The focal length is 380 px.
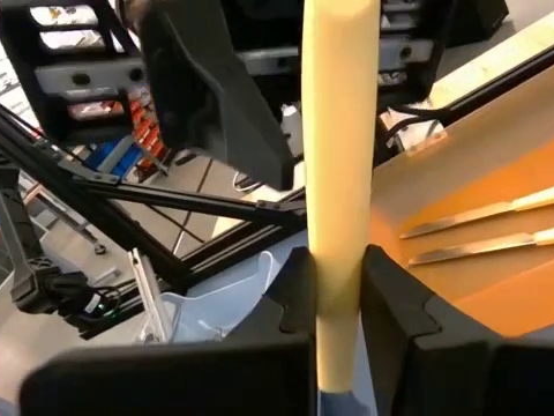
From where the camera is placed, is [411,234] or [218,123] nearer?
[218,123]

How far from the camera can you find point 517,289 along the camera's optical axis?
222 mm

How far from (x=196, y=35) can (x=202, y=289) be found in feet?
1.62

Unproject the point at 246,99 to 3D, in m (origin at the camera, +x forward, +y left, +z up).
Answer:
(0.123, 0.010, 0.035)

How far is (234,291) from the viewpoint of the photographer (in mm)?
437

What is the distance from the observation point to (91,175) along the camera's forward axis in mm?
516

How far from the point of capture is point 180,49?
0.13 metres

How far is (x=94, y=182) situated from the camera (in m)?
0.51

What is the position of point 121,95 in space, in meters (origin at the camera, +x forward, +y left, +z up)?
(0.161, 0.065, 0.048)

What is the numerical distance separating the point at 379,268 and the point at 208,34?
0.309ft

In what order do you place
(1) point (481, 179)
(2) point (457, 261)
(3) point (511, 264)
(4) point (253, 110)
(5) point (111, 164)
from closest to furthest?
(4) point (253, 110), (3) point (511, 264), (2) point (457, 261), (1) point (481, 179), (5) point (111, 164)

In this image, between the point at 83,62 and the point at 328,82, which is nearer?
the point at 328,82

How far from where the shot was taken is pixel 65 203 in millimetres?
524

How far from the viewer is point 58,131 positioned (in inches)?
6.32

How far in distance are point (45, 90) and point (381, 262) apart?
5.65 inches

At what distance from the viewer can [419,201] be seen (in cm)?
39.8

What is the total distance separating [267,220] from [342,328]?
0.41 m

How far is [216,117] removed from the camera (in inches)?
5.48

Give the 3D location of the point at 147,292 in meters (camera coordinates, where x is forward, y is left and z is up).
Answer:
(0.547, 0.185, -0.121)

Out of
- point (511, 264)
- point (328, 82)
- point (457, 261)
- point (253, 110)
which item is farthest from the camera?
point (457, 261)

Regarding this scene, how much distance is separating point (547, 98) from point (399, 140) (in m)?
0.16

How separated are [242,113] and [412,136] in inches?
15.35

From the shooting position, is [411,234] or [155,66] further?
[411,234]
